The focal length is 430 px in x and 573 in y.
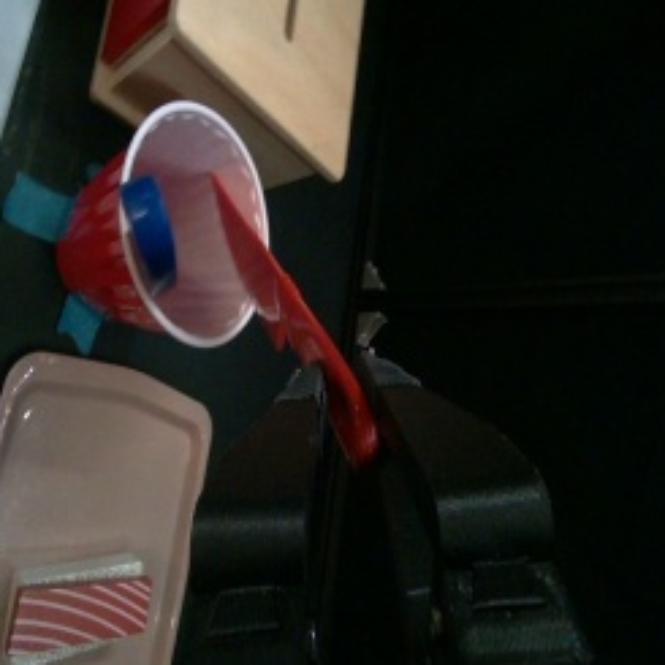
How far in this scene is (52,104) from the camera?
278mm

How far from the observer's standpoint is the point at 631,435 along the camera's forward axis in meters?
0.340

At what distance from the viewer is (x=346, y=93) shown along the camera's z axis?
0.309m

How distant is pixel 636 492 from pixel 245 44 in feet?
1.222

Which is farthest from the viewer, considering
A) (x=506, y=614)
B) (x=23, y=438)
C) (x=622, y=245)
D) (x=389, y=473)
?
(x=622, y=245)

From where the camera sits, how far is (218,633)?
0.224 feet

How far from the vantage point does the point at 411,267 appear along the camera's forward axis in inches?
18.72

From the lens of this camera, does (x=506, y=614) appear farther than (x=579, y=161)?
No

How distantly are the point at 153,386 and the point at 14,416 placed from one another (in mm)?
84

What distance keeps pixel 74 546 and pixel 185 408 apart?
0.326 ft

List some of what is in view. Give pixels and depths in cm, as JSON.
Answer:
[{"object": "tray", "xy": [93, 519], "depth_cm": 29.4}]

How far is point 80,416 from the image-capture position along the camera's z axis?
0.289 meters

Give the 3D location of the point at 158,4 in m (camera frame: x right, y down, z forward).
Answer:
(-0.097, -0.137, 0.233)

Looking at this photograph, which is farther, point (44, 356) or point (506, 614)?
point (44, 356)

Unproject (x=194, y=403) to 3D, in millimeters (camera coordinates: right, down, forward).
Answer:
(-110, 42, 340)

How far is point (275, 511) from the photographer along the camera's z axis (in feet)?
0.241

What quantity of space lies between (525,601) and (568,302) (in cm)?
36.2

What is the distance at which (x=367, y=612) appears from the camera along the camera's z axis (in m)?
0.422
